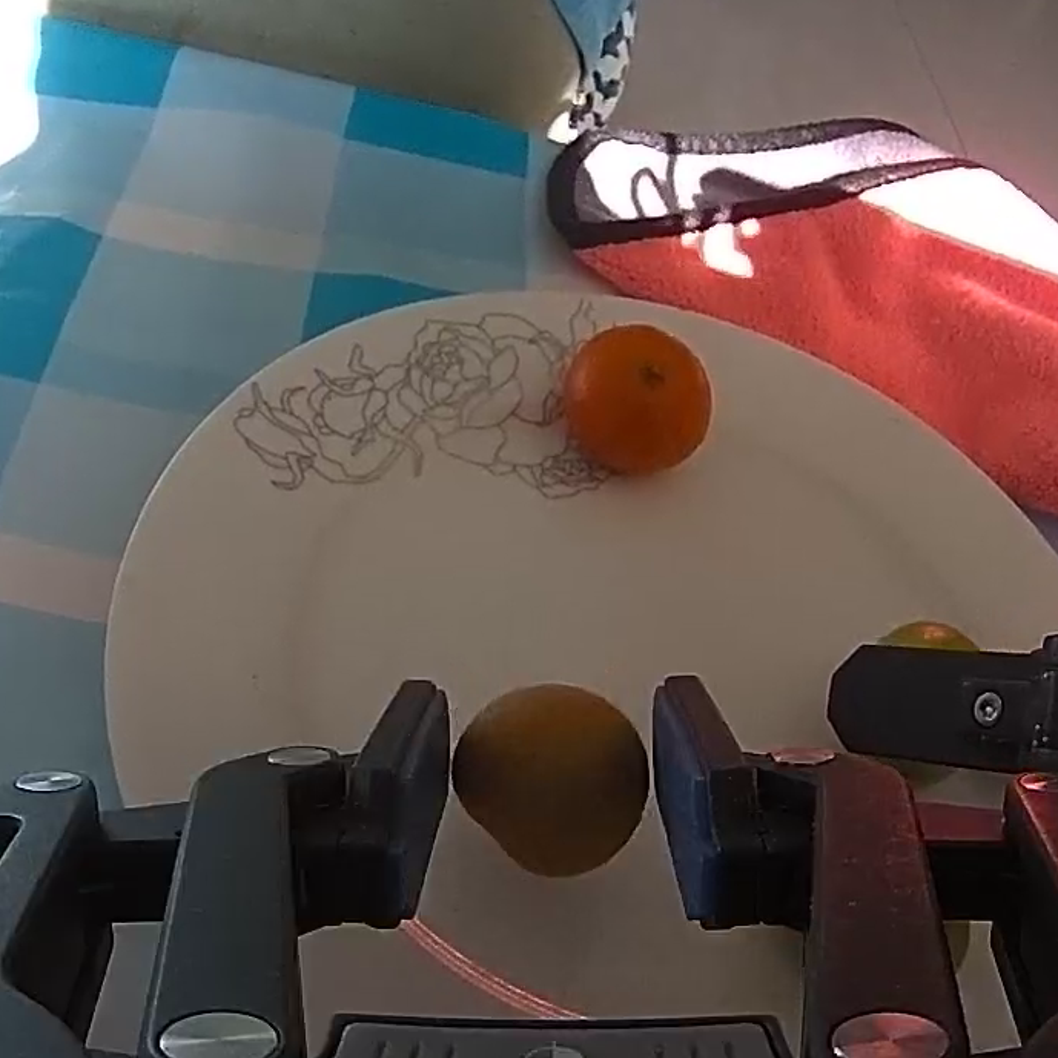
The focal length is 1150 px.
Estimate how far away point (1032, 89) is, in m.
1.393
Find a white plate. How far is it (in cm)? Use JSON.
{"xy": [372, 524], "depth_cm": 22.2}
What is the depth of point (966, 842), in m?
0.092
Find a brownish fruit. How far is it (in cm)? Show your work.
Location: (552, 767)
Edge pixels: (486, 706), (624, 844)
Span in the image = √((624 − 486)² + (844 − 706)²) = 195 px
Actual span ≈ 2.5 cm
Distance = focal length × actual span ÷ span in the image = 1150 × 2.5 ÷ 195 = 14.7 cm
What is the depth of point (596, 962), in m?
0.172
